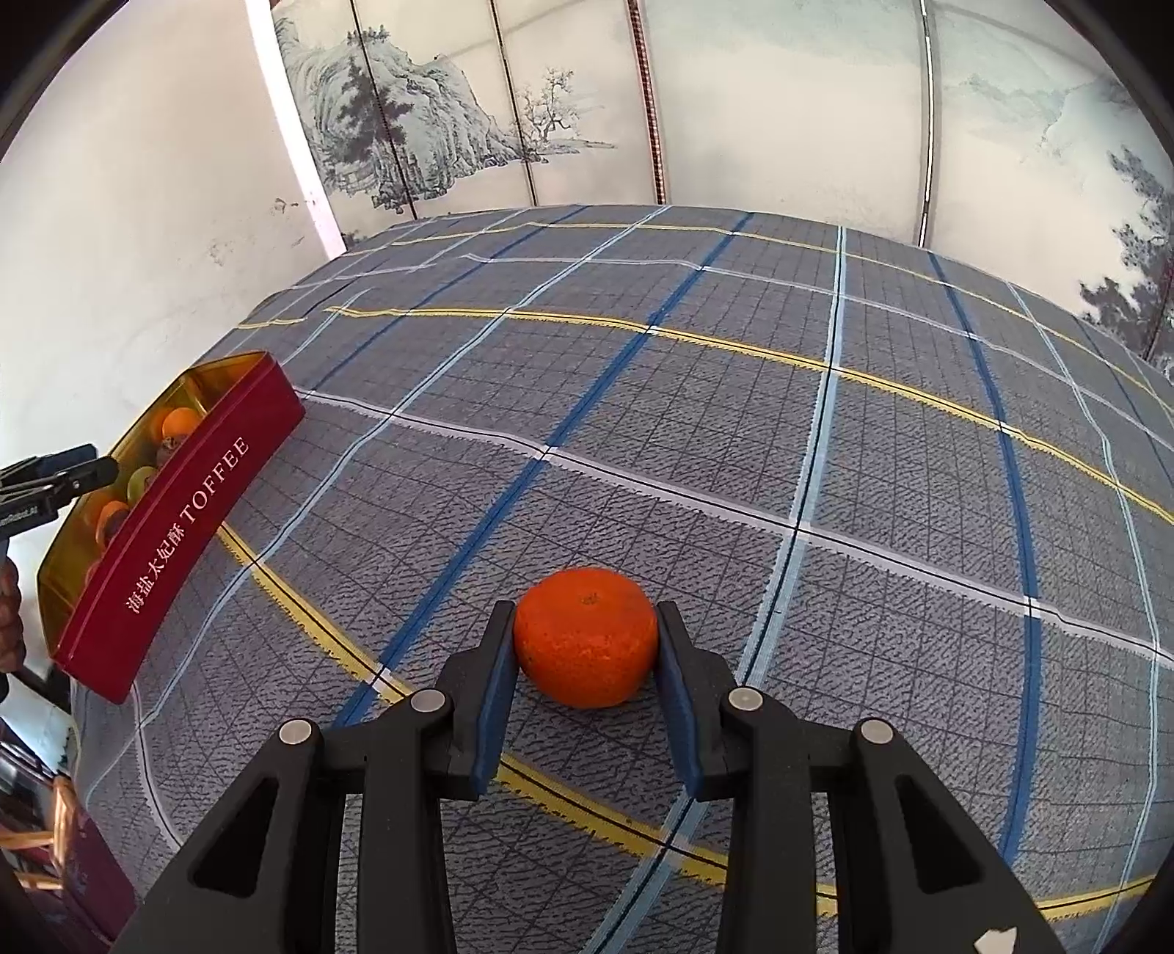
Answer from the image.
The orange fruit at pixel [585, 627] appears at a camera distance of 9.9 cm.
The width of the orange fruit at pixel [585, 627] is 3.4 cm.
